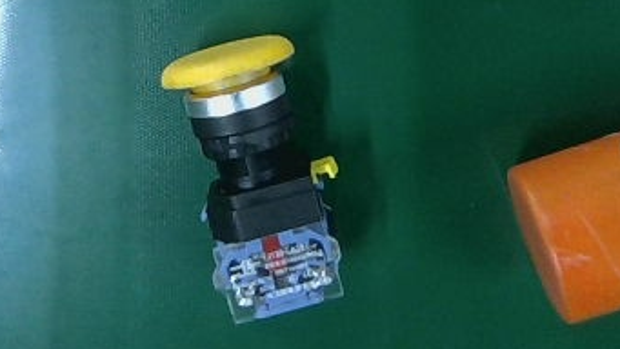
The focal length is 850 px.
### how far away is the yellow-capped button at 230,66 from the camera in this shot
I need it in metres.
0.228 m

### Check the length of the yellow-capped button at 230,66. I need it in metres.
0.037 m

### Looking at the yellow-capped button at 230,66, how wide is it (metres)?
0.013 m

